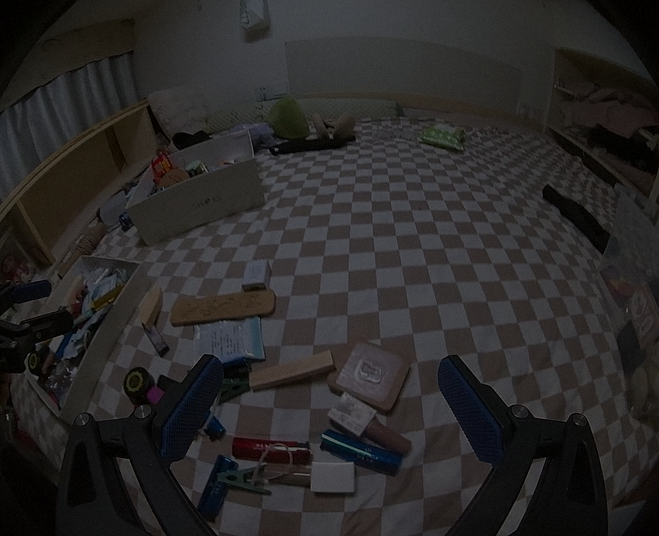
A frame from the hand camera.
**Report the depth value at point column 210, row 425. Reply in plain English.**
It's roughly 21.8 cm from the lens.

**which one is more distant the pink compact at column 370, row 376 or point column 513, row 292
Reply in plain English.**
The farther one is point column 513, row 292.

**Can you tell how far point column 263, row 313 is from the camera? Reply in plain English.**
Looks like 32.0 cm.

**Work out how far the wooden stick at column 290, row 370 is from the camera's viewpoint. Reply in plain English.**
Its depth is about 25.5 cm.

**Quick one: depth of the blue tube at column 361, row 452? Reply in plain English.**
The camera is 19.9 cm from the blue tube at column 361, row 452.

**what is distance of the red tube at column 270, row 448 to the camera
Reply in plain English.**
Close to 18.9 cm.

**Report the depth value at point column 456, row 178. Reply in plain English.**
Depth: 53.5 cm.

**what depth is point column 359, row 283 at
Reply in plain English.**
34.8 cm, roughly.

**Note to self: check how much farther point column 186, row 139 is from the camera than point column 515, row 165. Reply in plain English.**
Roughly 16.4 cm.

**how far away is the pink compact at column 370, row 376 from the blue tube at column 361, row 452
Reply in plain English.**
I'd say 7.9 cm.

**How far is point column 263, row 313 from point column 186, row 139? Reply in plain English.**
88.1 cm

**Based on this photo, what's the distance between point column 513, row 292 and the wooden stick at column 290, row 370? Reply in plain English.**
It comes to 32.6 cm.

